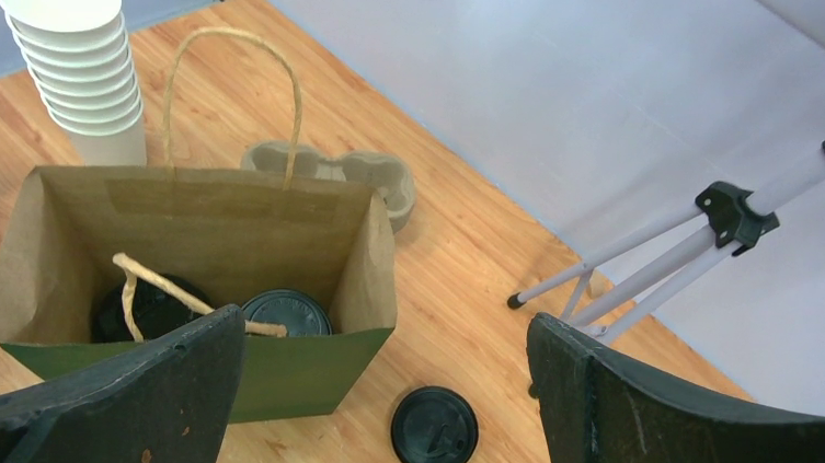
Distance from the jaw tips to the black lid at [436, 431] along the approach axis? Answer: 0.102 metres
How far to the side of the end effector does the black lid at [436, 431] lie? Answer: Right by 0.041 metres
Relative to my fingertips, how far to the side is the paper bag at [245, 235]? Answer: Left by 0.120 metres
If the hand keeps moving straight where it points, how far until the fingertips are level with the paper bag? Answer: 0.171 metres
